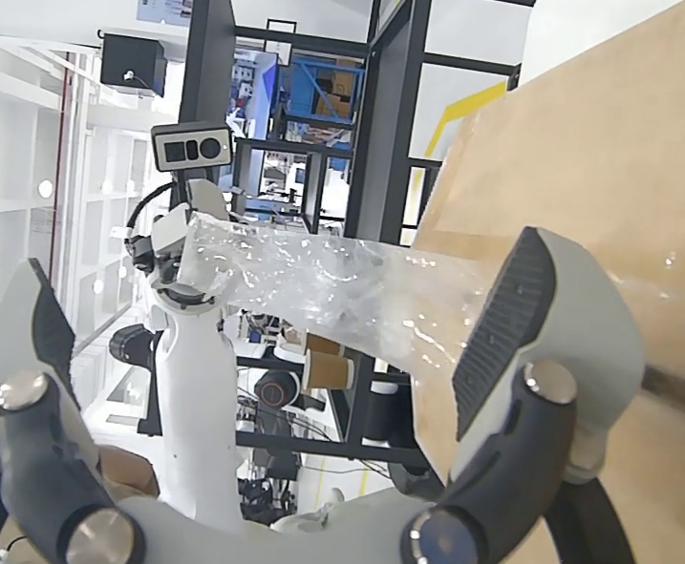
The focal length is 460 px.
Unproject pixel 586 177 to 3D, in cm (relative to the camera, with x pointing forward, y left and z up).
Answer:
(18.0, -9.3, 3.8)

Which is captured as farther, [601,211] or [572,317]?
[601,211]

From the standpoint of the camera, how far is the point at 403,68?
0.676m

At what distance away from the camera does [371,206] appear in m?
0.817

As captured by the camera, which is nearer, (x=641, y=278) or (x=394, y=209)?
(x=641, y=278)

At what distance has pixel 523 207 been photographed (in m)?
0.221

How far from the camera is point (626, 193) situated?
157mm

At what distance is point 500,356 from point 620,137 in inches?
4.83

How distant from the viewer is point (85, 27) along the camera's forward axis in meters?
2.925

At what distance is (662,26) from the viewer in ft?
0.499

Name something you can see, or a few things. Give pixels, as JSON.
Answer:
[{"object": "crumpled clear tape strip", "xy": [337, 285]}]

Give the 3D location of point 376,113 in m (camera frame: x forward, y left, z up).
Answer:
(0.877, -0.068, 0.320)

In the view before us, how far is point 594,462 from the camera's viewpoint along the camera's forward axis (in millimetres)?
83

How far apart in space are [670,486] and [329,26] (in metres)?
3.868

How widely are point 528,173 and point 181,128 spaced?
263 millimetres

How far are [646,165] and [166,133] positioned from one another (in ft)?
1.042

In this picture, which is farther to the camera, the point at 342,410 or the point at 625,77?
the point at 342,410

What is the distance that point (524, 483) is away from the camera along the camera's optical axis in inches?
2.72
